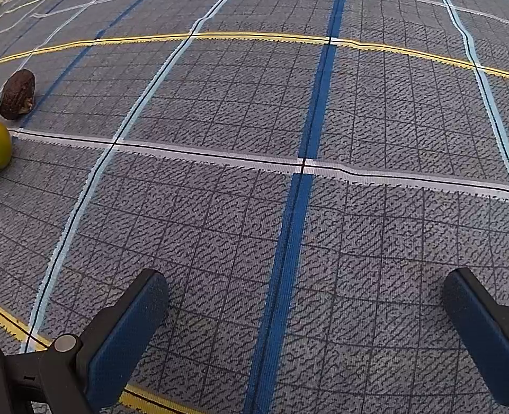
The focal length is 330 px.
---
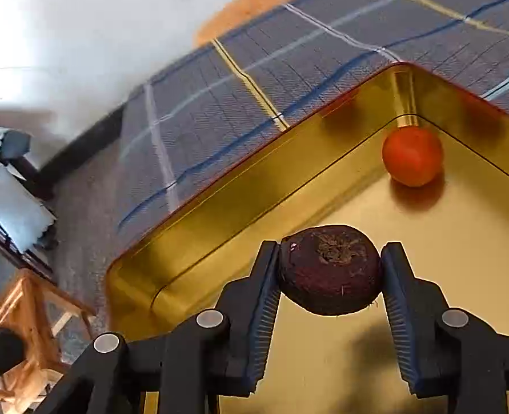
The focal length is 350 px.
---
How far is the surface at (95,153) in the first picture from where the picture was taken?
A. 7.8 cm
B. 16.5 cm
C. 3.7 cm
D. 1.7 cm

B. 16.5 cm

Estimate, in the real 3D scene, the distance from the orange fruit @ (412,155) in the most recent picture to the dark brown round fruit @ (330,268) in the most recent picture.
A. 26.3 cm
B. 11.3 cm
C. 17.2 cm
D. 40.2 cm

B. 11.3 cm

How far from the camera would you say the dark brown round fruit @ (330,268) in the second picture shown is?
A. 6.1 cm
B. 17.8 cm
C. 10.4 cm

C. 10.4 cm

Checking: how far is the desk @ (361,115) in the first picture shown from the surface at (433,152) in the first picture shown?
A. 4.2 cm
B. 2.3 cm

A. 4.2 cm

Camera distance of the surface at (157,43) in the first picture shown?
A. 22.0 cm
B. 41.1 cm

A. 22.0 cm

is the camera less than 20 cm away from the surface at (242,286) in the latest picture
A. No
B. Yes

B. Yes

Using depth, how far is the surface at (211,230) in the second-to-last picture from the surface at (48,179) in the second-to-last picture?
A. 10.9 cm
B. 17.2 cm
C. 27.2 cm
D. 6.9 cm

A. 10.9 cm

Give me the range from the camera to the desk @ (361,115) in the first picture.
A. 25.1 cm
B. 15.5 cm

B. 15.5 cm

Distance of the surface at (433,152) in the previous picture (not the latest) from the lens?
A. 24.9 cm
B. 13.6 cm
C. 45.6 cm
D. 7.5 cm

B. 13.6 cm

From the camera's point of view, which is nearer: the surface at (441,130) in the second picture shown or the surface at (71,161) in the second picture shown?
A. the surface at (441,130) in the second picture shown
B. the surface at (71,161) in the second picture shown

A. the surface at (441,130) in the second picture shown

